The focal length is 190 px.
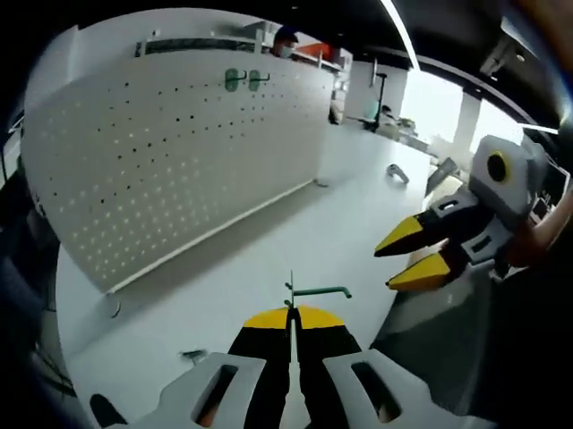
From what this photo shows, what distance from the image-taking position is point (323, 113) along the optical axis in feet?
1.661

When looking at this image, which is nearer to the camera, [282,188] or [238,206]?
[238,206]

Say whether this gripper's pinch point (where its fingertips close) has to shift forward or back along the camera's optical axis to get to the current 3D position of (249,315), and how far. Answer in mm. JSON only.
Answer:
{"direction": "forward", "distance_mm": 148}

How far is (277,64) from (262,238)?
383 mm

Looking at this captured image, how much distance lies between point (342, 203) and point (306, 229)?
174 millimetres

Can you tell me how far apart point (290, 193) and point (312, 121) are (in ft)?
0.732

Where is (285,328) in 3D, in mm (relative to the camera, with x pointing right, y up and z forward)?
(-2, -51, 78)

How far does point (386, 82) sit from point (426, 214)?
5.763 metres

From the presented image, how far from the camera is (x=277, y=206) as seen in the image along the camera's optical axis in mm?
515

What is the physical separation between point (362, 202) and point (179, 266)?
531 millimetres

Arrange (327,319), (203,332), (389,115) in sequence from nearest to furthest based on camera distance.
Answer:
(327,319) < (203,332) < (389,115)

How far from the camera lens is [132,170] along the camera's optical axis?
20.7 cm

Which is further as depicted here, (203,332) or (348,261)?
(348,261)

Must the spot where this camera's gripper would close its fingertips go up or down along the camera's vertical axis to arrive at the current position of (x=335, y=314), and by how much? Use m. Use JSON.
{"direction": "down", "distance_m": 0.110}

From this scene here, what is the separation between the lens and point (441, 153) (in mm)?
3714

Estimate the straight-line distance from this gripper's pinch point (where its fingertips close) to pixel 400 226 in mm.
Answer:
109

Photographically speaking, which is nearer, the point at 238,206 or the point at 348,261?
the point at 348,261

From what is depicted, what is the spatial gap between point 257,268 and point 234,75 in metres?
0.360

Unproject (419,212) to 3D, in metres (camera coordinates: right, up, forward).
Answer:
(0.465, 0.022, 0.566)

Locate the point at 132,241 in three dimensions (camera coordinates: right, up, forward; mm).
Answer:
(-279, -42, 252)

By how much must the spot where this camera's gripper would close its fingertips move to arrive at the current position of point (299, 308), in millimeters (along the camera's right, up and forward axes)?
(8, -2, -24)

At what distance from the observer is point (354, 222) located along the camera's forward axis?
0.487 metres

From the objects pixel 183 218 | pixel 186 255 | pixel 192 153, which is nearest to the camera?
pixel 192 153

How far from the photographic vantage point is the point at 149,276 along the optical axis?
11.48 inches

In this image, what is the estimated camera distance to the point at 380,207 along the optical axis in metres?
0.558

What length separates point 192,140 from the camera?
26.9 cm

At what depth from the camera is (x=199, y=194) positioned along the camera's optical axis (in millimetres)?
333
